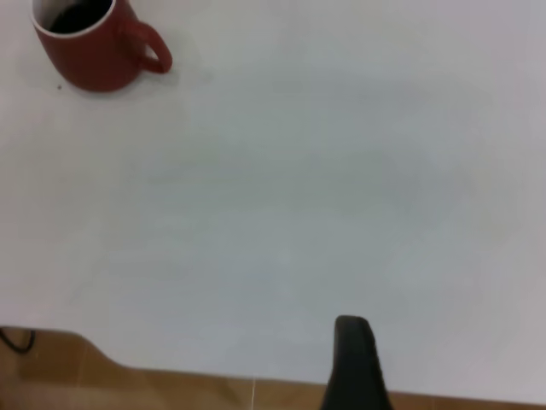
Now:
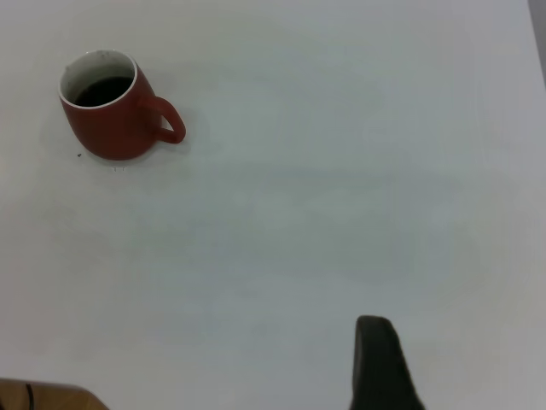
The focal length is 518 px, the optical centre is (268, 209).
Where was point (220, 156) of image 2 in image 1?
[211, 87]
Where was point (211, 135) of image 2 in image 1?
[200, 63]
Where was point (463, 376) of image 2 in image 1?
[462, 315]
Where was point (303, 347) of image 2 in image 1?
[300, 288]
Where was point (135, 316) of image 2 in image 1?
[128, 259]
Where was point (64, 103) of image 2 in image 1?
[37, 30]
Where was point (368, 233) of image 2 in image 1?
[368, 170]
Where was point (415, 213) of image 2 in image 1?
[418, 147]
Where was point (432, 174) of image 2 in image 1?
[438, 104]
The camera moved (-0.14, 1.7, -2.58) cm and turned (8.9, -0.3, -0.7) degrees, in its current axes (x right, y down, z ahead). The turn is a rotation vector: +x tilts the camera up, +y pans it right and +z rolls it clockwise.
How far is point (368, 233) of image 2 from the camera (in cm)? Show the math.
In image 1: (368, 170)
Lens distortion: small
With the camera's turn undone = (368, 170) rotated by (-8.9, 0.3, 0.7) degrees = (371, 252)
Shift in y = 252 - 233 = 19 px
Pixels from centre = 252 - 209 = 43 px
Depth = (focal length * move down - pixels from centre * move ahead) / shift = (518 * 1.7 - 43 * (-2.58)) / 19 = (880.6 - (-110.94)) / 19 = 991.54 / 19 = 52.2 cm
